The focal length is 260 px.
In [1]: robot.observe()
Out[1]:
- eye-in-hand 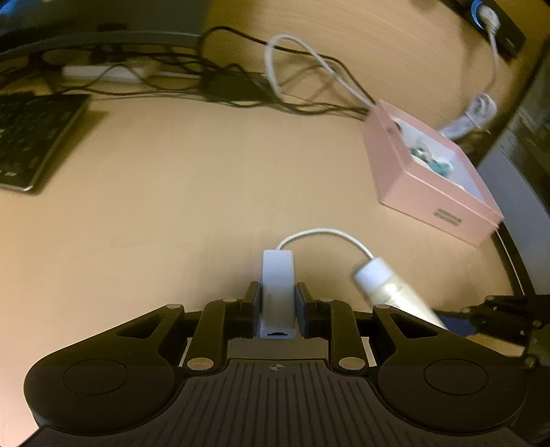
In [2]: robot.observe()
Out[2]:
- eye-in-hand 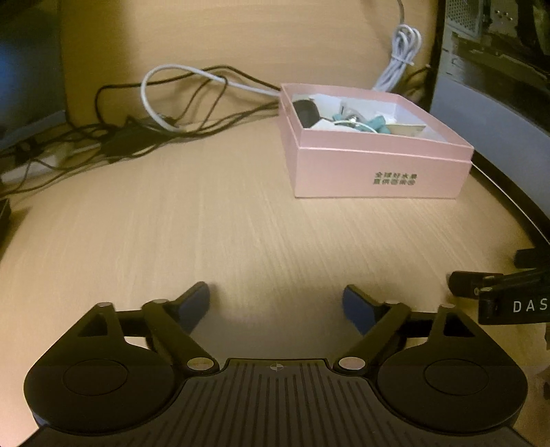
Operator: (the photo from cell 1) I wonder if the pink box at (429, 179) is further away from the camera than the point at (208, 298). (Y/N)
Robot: Y
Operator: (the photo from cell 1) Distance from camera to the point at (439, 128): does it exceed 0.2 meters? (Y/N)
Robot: Y
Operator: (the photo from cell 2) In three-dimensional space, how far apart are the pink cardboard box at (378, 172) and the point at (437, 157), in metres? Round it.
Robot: 0.07
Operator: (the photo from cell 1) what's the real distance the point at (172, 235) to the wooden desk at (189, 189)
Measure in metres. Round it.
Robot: 0.05
